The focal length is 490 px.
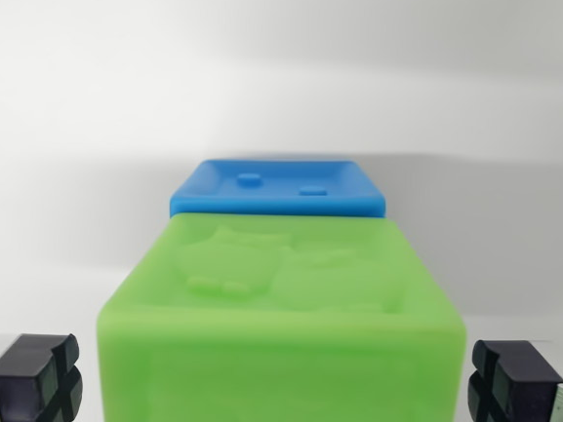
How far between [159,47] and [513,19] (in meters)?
0.11

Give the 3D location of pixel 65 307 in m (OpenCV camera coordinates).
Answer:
(-0.082, 0.037, 0.189)

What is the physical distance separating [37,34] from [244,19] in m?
0.07

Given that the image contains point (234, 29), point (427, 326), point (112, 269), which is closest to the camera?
point (427, 326)

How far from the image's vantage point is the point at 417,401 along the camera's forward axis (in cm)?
7.4

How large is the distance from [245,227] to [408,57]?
0.09m

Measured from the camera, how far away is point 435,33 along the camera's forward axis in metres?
0.16

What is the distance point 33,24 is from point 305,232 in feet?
0.39

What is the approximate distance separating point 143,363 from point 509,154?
0.474ft

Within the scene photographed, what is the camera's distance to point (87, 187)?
0.578ft

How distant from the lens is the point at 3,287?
0.614ft

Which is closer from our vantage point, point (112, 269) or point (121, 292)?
point (121, 292)

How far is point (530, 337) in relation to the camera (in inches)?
7.45

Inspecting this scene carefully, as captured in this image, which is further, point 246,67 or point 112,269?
point 112,269

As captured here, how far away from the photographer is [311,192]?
0.430 feet

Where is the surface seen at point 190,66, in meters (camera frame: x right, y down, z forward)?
(-0.030, -0.047, 0.164)

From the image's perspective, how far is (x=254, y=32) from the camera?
0.16m

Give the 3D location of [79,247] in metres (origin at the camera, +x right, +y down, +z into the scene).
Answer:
(-0.074, 0.013, 0.182)

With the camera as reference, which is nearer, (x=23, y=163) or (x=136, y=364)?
(x=136, y=364)

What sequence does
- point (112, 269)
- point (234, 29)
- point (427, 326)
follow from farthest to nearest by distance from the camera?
point (112, 269), point (234, 29), point (427, 326)

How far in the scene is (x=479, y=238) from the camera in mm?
179

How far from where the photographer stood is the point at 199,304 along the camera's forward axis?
77mm

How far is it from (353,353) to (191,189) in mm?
74
